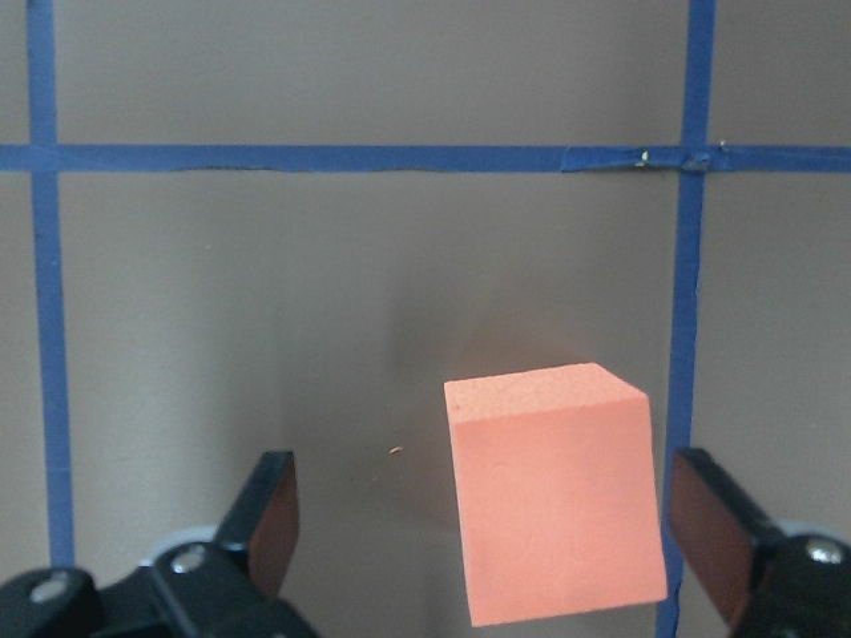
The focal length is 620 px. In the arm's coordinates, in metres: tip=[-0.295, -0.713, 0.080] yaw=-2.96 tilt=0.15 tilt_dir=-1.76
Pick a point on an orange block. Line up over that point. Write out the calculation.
Orange block: at (551, 444)
Where the gripper would land: (473, 443)
Offset right in the picture ≈ 0.023 m
Offset up in the picture ≈ -0.001 m
Picture right, in the arm's axes = (cos(yaw), sin(yaw)) = (cos(-2.96), sin(-2.96)) = (-0.984, -0.181)
Picture up, in the arm's axes = (-sin(yaw), cos(yaw)) = (0.181, -0.984)
Move = offset right × picture right + offset up × picture up = 0.023 × (-0.984, -0.181) + (-0.001) × (0.181, -0.984) = (-0.023, -0.003) m
Target = tip + move = (-0.295, -0.713) + (-0.023, -0.003) = (-0.318, -0.716) m
Distance to move = √((-0.023)² + (-0.003)²) = 0.023 m
Already lined up (within 0.02 m)? 0.023 ≥ 0.02, so no
